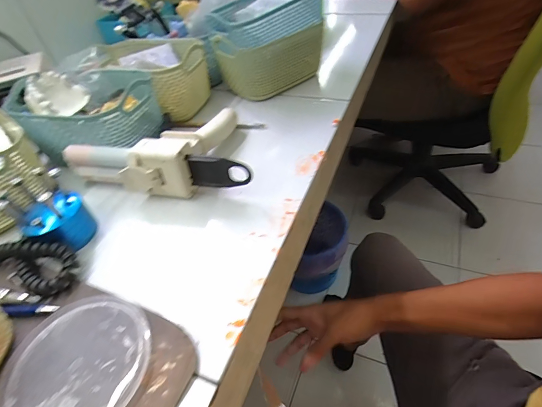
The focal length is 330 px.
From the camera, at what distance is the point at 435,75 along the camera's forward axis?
92.5cm

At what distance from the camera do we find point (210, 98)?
556mm

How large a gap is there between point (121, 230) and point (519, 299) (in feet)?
1.540

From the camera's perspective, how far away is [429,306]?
1.427ft

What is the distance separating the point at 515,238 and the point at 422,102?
0.633m

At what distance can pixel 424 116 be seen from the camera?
103.0 centimetres

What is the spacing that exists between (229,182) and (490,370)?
44.1 centimetres

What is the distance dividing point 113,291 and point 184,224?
0.300ft

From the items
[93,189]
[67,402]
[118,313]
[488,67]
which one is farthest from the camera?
[488,67]

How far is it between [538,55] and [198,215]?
0.933m

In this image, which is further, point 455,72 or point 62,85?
point 455,72

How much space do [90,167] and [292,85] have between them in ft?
1.018

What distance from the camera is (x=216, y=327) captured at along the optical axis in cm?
25.8

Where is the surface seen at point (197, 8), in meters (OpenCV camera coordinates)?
(-0.115, -0.304, 0.514)

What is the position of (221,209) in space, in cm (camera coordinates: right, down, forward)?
(-5.3, 0.6, 35.1)

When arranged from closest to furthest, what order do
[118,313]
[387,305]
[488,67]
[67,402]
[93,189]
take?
[67,402] < [118,313] < [93,189] < [387,305] < [488,67]

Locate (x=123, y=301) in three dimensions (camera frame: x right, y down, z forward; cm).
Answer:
(-12.4, 8.2, 27.6)

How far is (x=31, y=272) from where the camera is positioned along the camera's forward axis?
301 mm

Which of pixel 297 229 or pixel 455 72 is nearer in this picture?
pixel 297 229

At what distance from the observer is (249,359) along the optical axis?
279 millimetres

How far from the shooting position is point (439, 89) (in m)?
0.959

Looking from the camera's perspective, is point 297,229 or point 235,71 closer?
point 297,229

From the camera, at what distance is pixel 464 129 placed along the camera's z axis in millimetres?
1067
